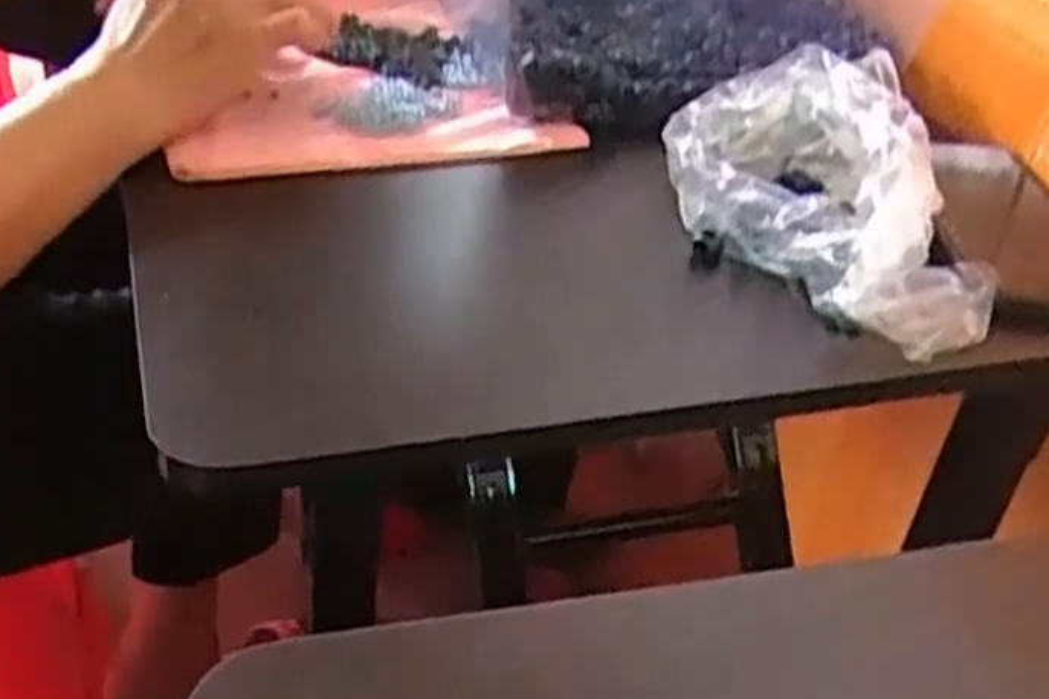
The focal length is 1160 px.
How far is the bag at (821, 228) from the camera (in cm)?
57.8
